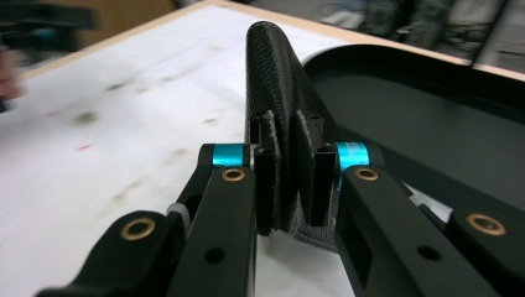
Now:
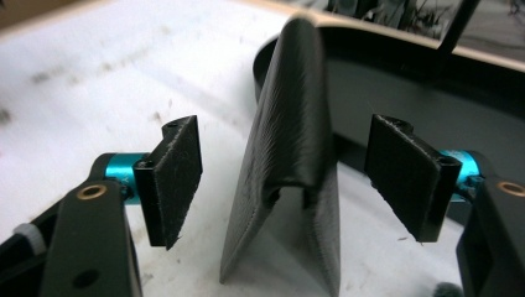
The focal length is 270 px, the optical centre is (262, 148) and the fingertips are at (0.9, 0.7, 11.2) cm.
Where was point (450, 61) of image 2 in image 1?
[473, 76]
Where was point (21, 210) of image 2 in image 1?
[106, 192]
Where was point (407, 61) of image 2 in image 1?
[433, 77]
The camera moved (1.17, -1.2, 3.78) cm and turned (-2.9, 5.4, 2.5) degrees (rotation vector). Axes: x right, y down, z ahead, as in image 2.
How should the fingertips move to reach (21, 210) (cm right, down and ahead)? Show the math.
In image 1: (106, 192)
Lens distortion: small
Without the rotation = (106, 192) rotated by (2.9, -5.4, -2.5) degrees = (73, 188)
Disparity in x = 73 − 21 = 52 px
Pixels from centre = 73 − 262 = -189 px
Depth = (focal length × move right − pixels from centre × move ahead) ÷ disparity = (270 × 1.17 − (-189) × 3.78) ÷ 52 = (315.9 − (-714.42)) ÷ 52 = 1030.32 ÷ 52 = 19.8 cm
Right of the camera ≈ -17.8 cm
Down from the camera ≈ 4.7 cm
Offset = (right, down, depth) − fingertips = (-17.8, 4.7, 19.8) − (0.9, 0.7, 11.2) = (-18.7, 4.0, 8.6) cm
Between the fingers? no
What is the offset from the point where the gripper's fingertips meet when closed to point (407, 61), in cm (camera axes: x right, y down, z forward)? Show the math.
In image 1: (433, 77)
Lens distortion: small
Without the rotation = (433, 77) rotated by (2.9, -5.4, -2.5) degrees = (398, 60)
Disparity in x = 398 − 407 = -9 px, too small to triangulate
Estimated depth ≈ 27.5 cm
Right of the camera ≈ 15.0 cm
Down from the camera ≈ -8.9 cm
Offset = (right, down, depth) − fingertips = (15.0, -8.9, 27.5) − (0.9, 0.7, 11.2) = (14.1, -9.6, 16.3) cm
Between the fingers? no
